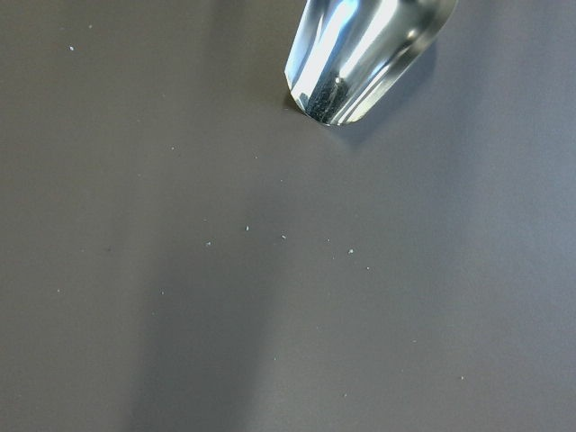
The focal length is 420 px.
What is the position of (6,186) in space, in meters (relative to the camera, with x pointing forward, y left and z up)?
(0.331, 0.225, 0.022)

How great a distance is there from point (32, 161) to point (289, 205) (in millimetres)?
208

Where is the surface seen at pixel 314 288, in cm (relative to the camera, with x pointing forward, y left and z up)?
(31.4, -1.9, -5.6)

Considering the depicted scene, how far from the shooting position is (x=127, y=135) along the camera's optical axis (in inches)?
12.96

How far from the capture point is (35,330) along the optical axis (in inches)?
12.69

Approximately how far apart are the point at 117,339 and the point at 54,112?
0.614 ft

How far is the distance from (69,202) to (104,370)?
133mm

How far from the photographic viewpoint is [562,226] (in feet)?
1.007

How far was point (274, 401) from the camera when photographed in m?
0.309

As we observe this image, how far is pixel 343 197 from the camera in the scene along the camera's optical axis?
0.317 meters

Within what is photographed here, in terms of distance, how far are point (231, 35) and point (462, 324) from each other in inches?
11.16

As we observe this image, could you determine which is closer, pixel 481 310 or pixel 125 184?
pixel 481 310

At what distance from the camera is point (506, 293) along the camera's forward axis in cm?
30.6

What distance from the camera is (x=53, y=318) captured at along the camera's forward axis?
1.057 feet

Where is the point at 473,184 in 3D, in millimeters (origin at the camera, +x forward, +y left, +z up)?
(313, -139, 22)

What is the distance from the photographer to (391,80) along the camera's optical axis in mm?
300

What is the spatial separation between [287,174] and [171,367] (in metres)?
0.172

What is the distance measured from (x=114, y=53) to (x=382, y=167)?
0.760 ft

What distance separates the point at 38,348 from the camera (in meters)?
0.321

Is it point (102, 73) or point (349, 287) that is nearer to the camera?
point (349, 287)
